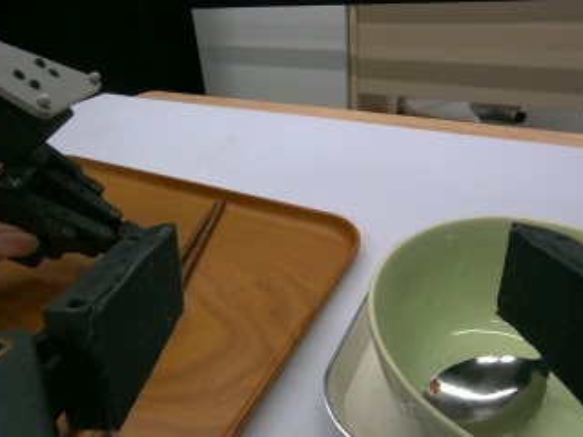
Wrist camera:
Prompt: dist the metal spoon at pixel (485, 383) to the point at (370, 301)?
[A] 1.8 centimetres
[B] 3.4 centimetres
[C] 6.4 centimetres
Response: [C] 6.4 centimetres

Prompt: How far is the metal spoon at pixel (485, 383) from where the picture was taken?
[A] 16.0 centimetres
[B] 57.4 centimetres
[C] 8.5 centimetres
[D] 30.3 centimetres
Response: [A] 16.0 centimetres

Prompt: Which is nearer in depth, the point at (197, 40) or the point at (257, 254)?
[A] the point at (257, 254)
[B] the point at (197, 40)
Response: [A] the point at (257, 254)

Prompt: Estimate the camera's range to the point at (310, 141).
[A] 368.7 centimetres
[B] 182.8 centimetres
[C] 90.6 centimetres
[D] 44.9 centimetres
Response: [D] 44.9 centimetres

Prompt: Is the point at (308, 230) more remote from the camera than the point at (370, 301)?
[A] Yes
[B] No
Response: [A] Yes

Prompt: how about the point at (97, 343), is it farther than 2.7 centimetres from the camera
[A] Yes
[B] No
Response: [A] Yes

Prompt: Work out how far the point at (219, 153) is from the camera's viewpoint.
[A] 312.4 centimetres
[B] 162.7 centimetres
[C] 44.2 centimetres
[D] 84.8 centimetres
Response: [C] 44.2 centimetres

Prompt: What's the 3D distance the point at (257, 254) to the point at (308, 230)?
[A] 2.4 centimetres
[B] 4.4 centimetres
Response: [B] 4.4 centimetres

